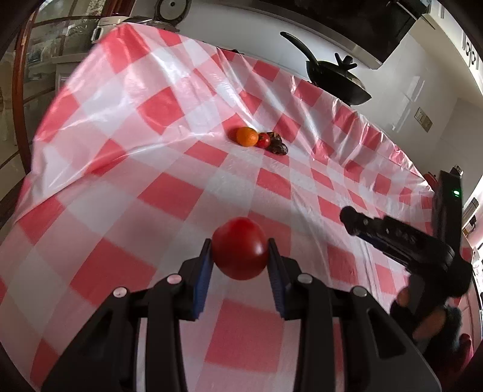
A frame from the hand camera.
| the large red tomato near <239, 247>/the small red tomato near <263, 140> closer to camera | The large red tomato. |
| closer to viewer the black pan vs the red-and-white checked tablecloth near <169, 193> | The red-and-white checked tablecloth. |
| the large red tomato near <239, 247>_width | 0.033 m. |
